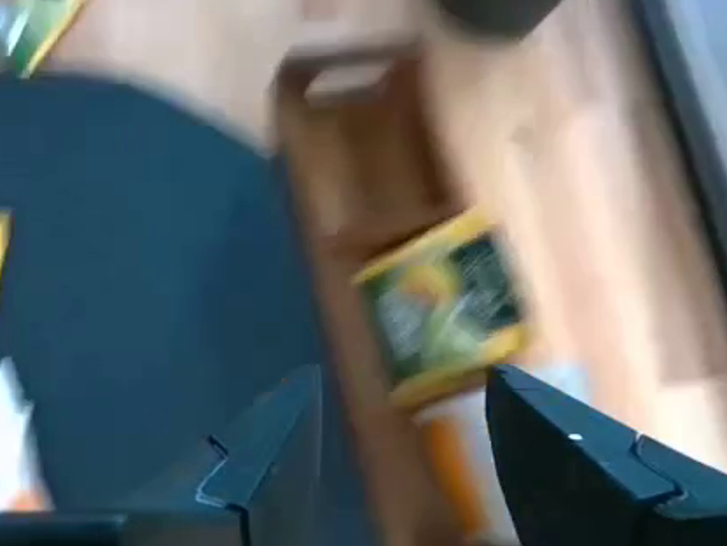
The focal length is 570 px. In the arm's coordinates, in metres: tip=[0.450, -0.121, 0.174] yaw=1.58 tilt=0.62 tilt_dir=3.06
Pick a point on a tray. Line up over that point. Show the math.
Tray: at (350, 179)
Going straight down, the gripper lands at: (365, 428)
Gap right in the picture ≈ -0.006 m
Gap up in the picture ≈ 0.132 m
Picture right, in the arm's axes = (cos(yaw), sin(yaw)) = (cos(1.58), sin(1.58)) = (-0.009, 1.000)
Picture up, in the arm's axes = (-sin(yaw), cos(yaw)) = (-1.000, -0.009)
Move = gap right * picture right + gap up * picture up = -0.006 * (-0.009, 1.000) + 0.132 * (-1.000, -0.009) = (-0.132, -0.007) m
Target = tip + move = (0.450, -0.121) + (-0.132, -0.007) = (0.318, -0.128) m
Distance to move = sqrt((-0.132)^2 + (-0.007)^2) = 0.132 m
Lined up before the move (within 0.02 m)? 0.132 >= 0.02, so no
